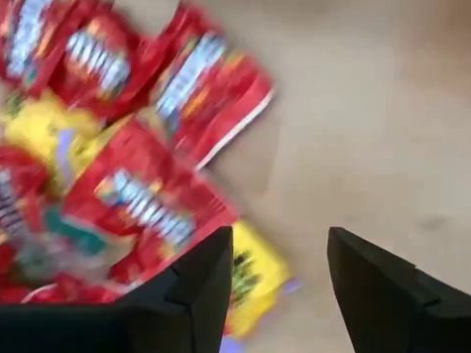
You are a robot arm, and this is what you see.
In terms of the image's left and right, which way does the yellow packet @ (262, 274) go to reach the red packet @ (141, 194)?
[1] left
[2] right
1
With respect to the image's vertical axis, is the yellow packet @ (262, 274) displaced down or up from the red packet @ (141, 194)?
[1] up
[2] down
2
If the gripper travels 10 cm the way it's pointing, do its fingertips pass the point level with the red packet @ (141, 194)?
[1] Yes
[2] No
1
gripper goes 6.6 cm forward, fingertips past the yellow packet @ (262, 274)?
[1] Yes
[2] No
1
